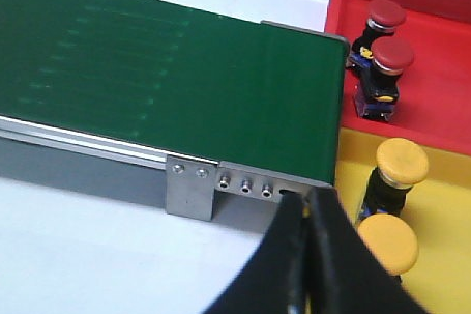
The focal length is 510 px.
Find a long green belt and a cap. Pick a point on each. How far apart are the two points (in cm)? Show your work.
Long green belt: pixel (93, 61), depth ≈ 36.9 cm
Cap: pixel (385, 233), depth ≈ 31.2 cm
Offset in the image plane ≈ 22.9 cm
Depth offset = 36.9 - 31.2 = 5.7 cm
Total distance = √(offset in the image plane² + depth offset²) = √(22.9² + 5.7²) = 23.6 cm
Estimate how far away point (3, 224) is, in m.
0.348
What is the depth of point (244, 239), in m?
0.374
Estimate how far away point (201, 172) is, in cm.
33.5
